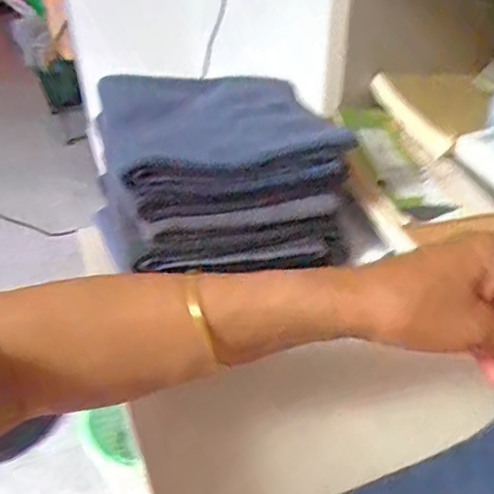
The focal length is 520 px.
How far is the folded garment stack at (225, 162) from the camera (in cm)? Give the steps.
Endpoints: (103, 144), (355, 144)
Physical size ≈ 21.9 cm
Apparent size = 355 - 103 = 252 px
Depth = focal length × physical size / apparent size = 520 × 21.9 / 252 = 45.2 cm
